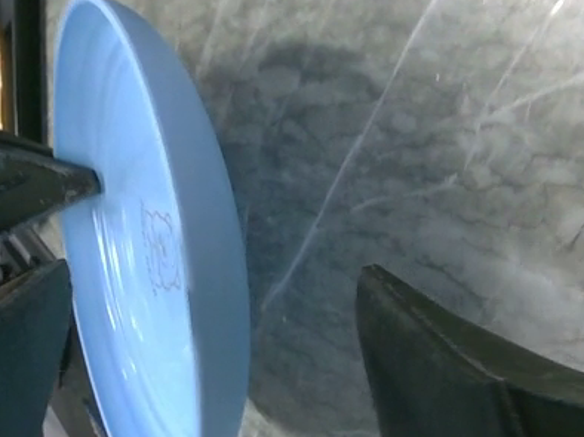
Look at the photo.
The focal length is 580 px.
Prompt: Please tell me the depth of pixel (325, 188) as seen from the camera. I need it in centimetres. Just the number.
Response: 22.8

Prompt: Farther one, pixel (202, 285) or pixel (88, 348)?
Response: pixel (88, 348)

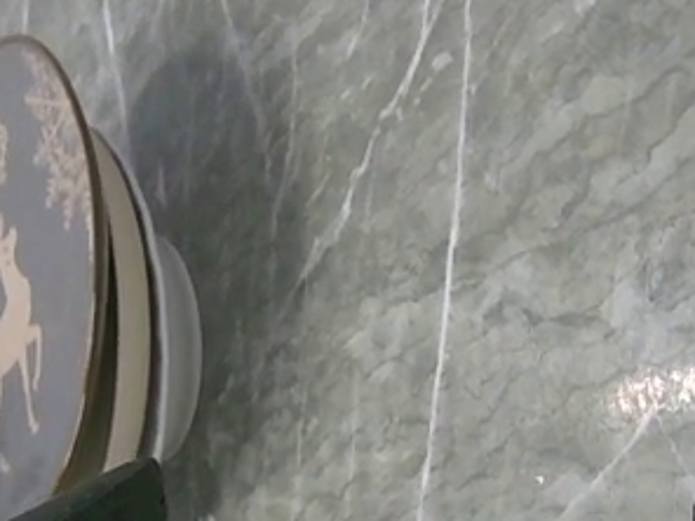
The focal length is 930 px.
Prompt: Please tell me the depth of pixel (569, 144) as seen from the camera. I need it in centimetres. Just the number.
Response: 25.7

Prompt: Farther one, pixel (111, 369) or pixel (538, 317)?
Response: pixel (111, 369)

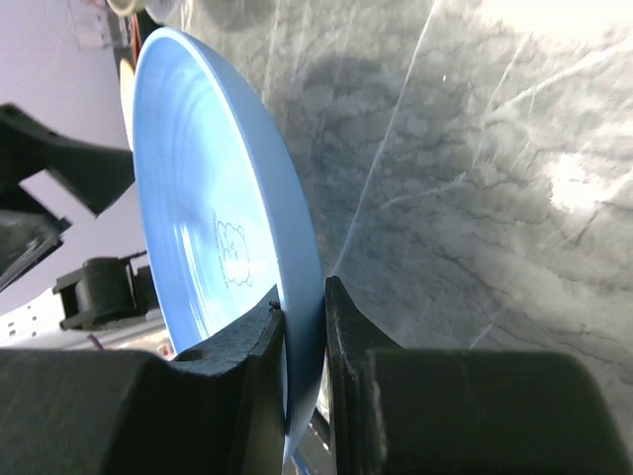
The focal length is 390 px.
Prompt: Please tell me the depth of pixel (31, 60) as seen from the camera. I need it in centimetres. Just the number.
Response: 58.3

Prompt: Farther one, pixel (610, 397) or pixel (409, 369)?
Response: pixel (610, 397)

